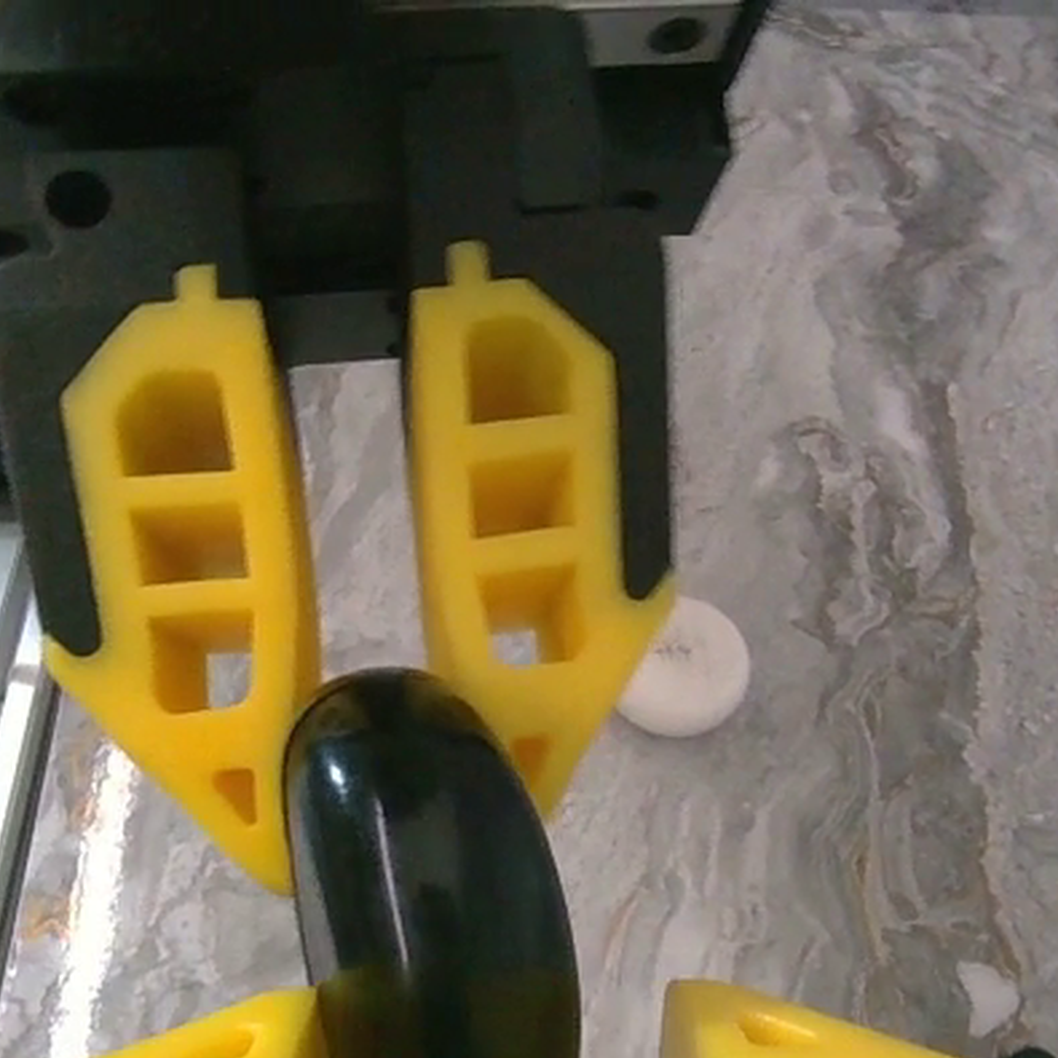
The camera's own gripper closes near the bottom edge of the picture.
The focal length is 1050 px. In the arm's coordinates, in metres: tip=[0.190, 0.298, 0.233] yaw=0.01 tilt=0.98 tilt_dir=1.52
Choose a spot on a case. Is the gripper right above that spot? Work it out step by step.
Case: at (437, 938)
Where the gripper would land: (502, 1040)
Error right in the image ≈ -0.007 m
Error up in the image ≈ 0.005 m
Image right, in the arm's axes = (cos(yaw), sin(yaw)) = (cos(0.01), sin(0.01)) = (1.000, 0.010)
Image up, in the arm's axes = (-sin(yaw), cos(yaw)) = (-0.010, 1.000)
Move = error right × image right + error up × image up = -0.007 × (1.000, 0.010) + 0.005 × (-0.010, 1.000) = (-0.007, 0.005) m
Target = tip + move = (0.190, 0.298) + (-0.007, 0.005) = (0.183, 0.303) m
Distance to move = √((-0.007)² + 0.005²) = 0.009 m
Lined up (within 0.02 m)? 0.009 < 0.02, so yes
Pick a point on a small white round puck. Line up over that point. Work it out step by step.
Small white round puck: at (687, 673)
Where the gripper would land: (502, 1040)
Error right in the image ≈ 0.078 m
Error up in the image ≈ 0.148 m
Image right, in the arm's axes = (cos(yaw), sin(yaw)) = (cos(0.01), sin(0.01)) = (1.000, 0.010)
Image up, in the arm's axes = (-sin(yaw), cos(yaw)) = (-0.010, 1.000)
Move = error right × image right + error up × image up = 0.078 × (1.000, 0.010) + 0.148 × (-0.010, 1.000) = (0.077, 0.149) m
Target = tip + move = (0.190, 0.298) + (0.077, 0.149) = (0.267, 0.447) m
Distance to move = √(0.077² + 0.149²) = 0.168 m
Lined up before moving (within 0.02 m)? 0.168 ≥ 0.02, so no
